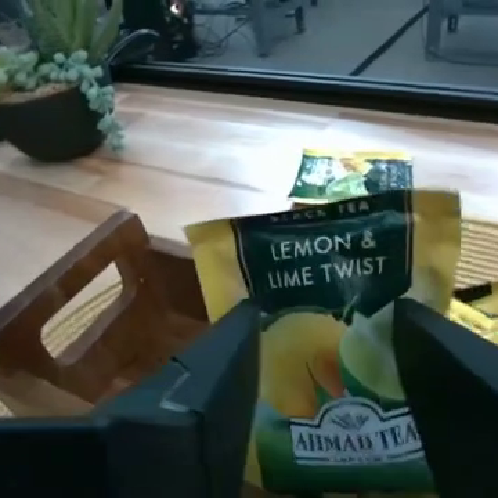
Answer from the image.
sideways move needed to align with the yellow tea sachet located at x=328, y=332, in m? left: 0.003 m
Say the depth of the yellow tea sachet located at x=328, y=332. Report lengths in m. 0.100 m
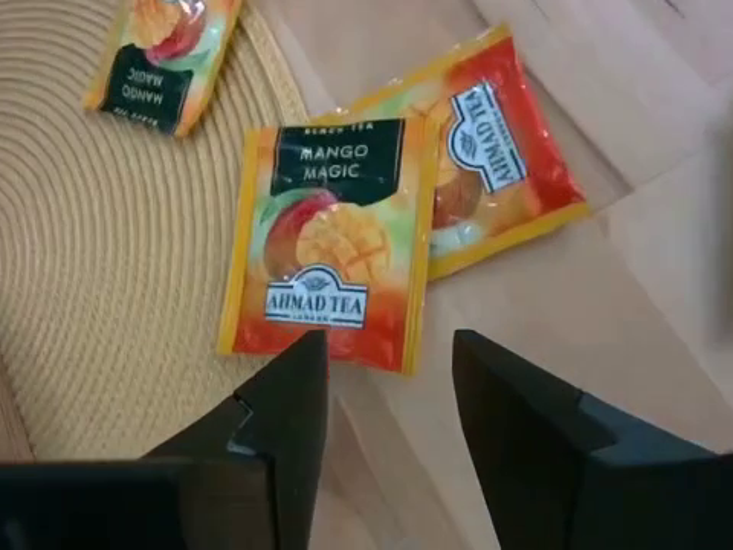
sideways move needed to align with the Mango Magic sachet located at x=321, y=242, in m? left: 0.020 m
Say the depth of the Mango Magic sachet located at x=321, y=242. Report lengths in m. 0.151 m
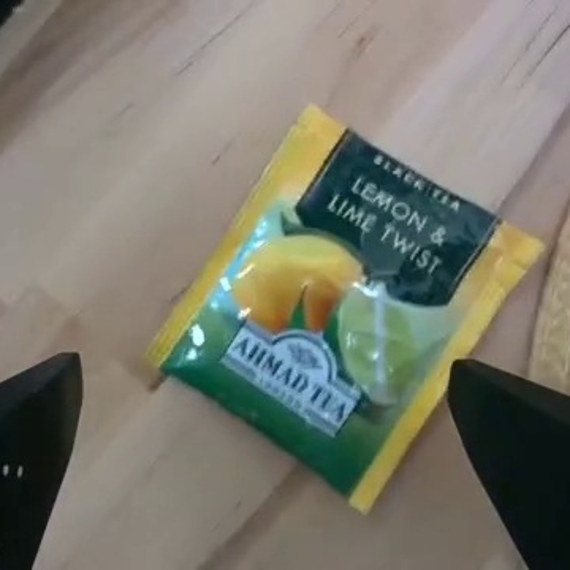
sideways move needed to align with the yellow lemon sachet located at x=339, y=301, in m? right: 0.017 m
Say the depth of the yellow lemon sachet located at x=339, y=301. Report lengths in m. 0.123 m
